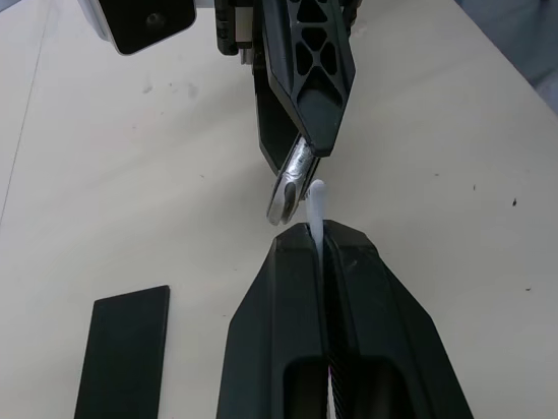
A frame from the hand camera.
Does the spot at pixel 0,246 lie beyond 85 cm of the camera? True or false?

false

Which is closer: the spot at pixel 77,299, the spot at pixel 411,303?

spot at pixel 411,303

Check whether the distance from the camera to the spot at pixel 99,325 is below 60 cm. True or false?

true

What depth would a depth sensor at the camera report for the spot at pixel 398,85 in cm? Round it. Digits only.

26

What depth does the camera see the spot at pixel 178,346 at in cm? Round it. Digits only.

23

